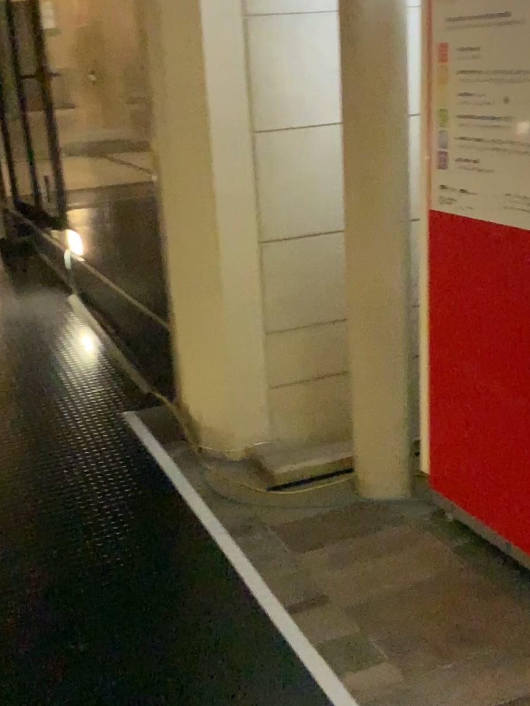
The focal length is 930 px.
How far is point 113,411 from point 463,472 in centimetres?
155

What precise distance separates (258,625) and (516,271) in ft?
3.91

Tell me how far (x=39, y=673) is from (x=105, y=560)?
0.52m

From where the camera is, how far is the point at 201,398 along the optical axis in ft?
12.1

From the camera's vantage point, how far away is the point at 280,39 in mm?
3325

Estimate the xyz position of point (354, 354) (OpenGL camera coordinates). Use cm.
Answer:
(31, 0, -317)

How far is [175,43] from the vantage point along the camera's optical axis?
10.7 feet

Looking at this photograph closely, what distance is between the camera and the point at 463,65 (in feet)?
8.51

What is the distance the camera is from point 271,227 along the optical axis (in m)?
3.50

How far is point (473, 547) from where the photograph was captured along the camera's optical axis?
116 inches

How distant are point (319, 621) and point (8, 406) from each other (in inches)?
72.3

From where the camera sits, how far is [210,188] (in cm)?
337

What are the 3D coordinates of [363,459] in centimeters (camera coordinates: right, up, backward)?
(35, -38, -328)

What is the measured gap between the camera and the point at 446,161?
2762 millimetres

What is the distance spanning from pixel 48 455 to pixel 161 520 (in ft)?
2.18

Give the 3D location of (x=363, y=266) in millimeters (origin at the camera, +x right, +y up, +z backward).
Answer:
(324, 283, -3055)

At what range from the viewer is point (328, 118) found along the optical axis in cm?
348
